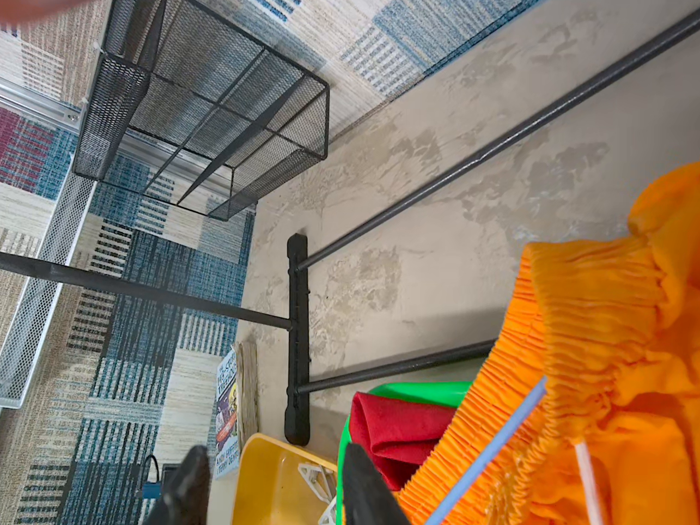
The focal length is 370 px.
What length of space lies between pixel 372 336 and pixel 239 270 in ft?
1.624

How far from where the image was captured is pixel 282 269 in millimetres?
687

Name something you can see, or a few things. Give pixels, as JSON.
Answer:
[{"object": "blue hanger", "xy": [478, 468]}]

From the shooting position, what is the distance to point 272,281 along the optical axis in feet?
2.313

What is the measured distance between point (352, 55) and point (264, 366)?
0.493 metres

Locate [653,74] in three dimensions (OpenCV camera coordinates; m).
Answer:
(0.236, -0.141, 0.348)

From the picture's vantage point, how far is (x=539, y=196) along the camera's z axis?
0.385 metres

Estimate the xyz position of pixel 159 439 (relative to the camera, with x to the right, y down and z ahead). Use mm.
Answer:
(-385, 334, 684)

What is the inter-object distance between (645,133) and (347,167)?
0.371 m

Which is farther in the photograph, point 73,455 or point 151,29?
point 73,455

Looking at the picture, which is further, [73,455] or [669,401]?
[73,455]

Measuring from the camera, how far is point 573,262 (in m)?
0.192

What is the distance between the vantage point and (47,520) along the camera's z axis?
0.538 metres

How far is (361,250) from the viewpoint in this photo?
540mm

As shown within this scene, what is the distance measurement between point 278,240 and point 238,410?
0.307 metres

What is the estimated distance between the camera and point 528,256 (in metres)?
0.206

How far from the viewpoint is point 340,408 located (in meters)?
0.492

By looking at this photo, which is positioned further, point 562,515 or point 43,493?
point 43,493
